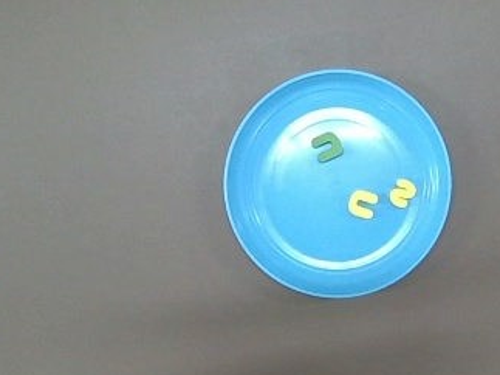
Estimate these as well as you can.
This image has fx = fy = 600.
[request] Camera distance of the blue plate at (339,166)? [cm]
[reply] 53.4 cm
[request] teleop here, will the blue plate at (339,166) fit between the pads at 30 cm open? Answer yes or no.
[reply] yes
